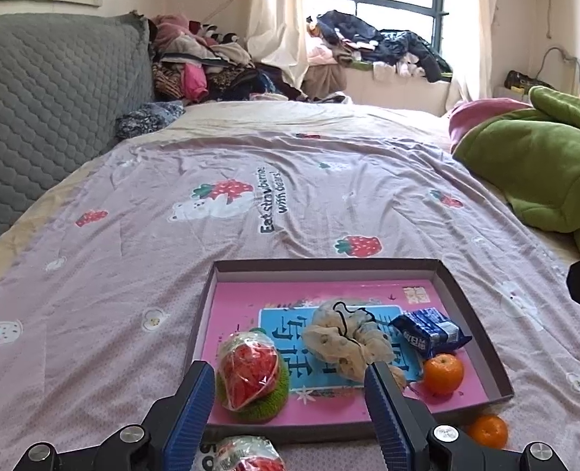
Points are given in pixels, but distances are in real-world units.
Query: What is the Euclidean distance between the point at <286, 51> and the point at <268, 122>? Reply in plain English.
Result: The real-world distance between the point at <286, 51> and the point at <268, 122> is approximately 1.33 meters.
Query: distance from the point at <287, 229> to the point at <381, 30>? Reply in plain English.
Result: The real-world distance between the point at <287, 229> and the point at <381, 30> is approximately 3.04 meters.
Query: What's the spatial distance between the point at <348, 132> and the point at <333, 32>? Reply in plain English.
Result: The point at <348, 132> and the point at <333, 32> sit about 2.01 meters from each other.
Query: Is the distance from the camera to the point at <333, 32> greater than the distance to the point at <348, 132>?
Result: Yes.
Query: Which is closer to the camera if you compare the point at <341, 64> and the point at <268, 122>? Reply in plain English.
Result: Between the point at <341, 64> and the point at <268, 122>, the one that comes first in depth is the point at <268, 122>.
Query: What's the depth of the point at <286, 51> in this frame? Reply in plain English.
Result: The scene depth at the point at <286, 51> is 2.17 meters.
